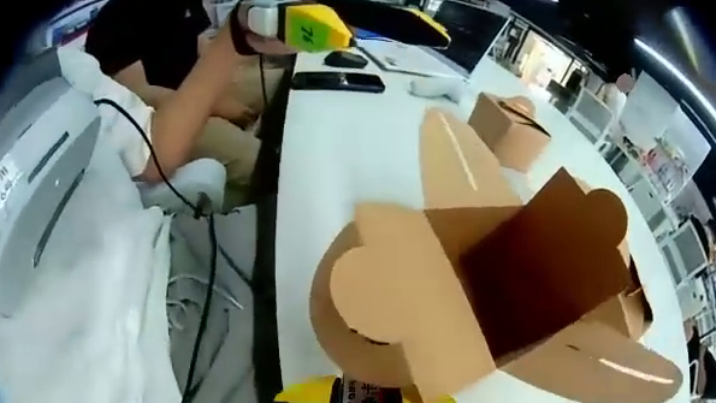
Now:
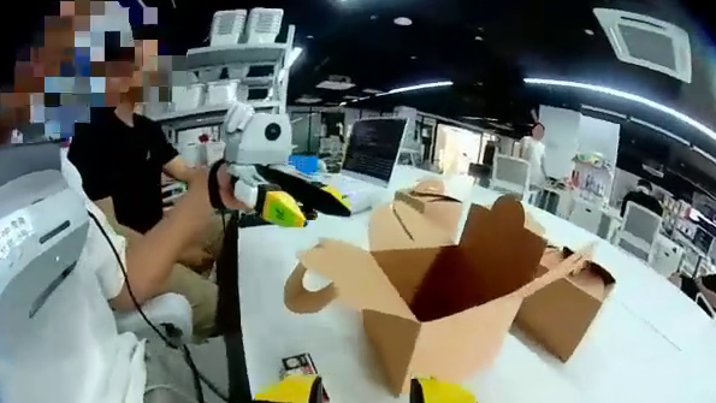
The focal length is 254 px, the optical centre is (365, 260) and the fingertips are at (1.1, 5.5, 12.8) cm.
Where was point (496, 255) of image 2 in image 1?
[573, 255]
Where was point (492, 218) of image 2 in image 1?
[584, 206]
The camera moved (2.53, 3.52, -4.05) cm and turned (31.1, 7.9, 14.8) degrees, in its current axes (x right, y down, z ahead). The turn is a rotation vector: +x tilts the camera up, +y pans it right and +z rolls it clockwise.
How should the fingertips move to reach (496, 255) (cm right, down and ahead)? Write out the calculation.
In image 1: (573, 255)
Lens distortion: too large to triangulate
Depth by eye ≈ 18.9 cm
Right of the camera ≈ 10.8 cm
Down from the camera ≈ -0.4 cm
Offset = (right, down, depth) - fingertips = (10.8, -0.4, 18.9) - (1.1, 5.5, 12.8) = (9.7, -5.9, 6.1) cm
Between the fingers? no
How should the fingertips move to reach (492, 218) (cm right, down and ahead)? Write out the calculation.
In image 1: (584, 206)
Lens distortion: too large to triangulate
Depth by eye ≈ 19.5 cm
Right of the camera ≈ 10.9 cm
Down from the camera ≈ -3.6 cm
Offset = (right, down, depth) - fingertips = (10.9, -3.6, 19.5) - (1.1, 5.5, 12.8) = (9.8, -9.1, 6.7) cm
Between the fingers? no
